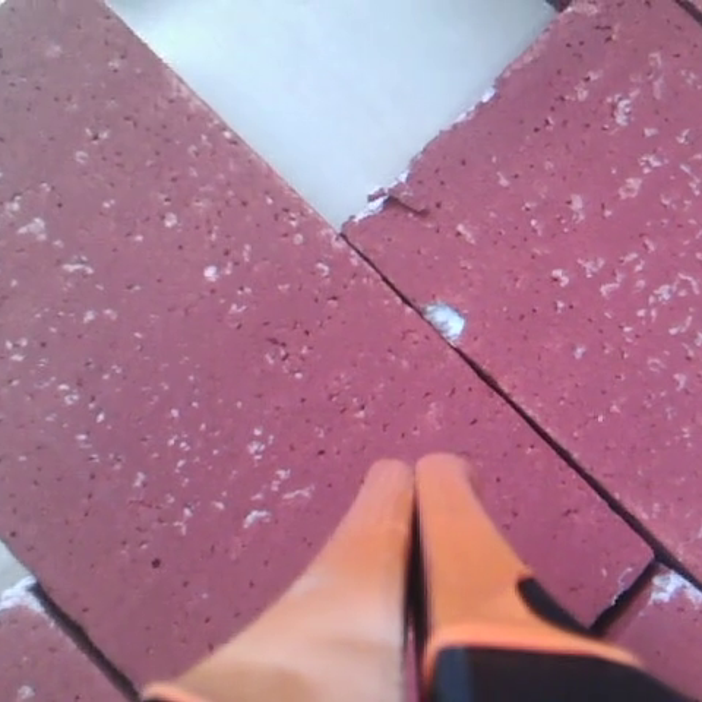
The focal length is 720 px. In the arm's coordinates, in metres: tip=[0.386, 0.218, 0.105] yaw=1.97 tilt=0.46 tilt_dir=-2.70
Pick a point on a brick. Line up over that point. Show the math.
Brick: pixel (660, 255)
Spot straight below the gripper: (420, 467)
Error right in the image ≈ 0.066 m
Error up in the image ≈ 0.060 m
Image right, in the arm's axes = (cos(yaw), sin(yaw)) = (cos(1.97), sin(1.97)) = (-0.389, 0.921)
Image up, in the arm's axes = (-sin(yaw), cos(yaw)) = (-0.921, -0.389)
Move = error right × image right + error up × image up = 0.066 × (-0.389, 0.921) + 0.060 × (-0.921, -0.389) = (-0.081, 0.037) m
New position = tip + move = (0.386, 0.218) + (-0.081, 0.037) = (0.305, 0.255) m
Length of the move = √((-0.081)² + 0.037²) = 0.089 m
Lined up to begin with (within 0.02 m)? 0.089 ≥ 0.02, so no
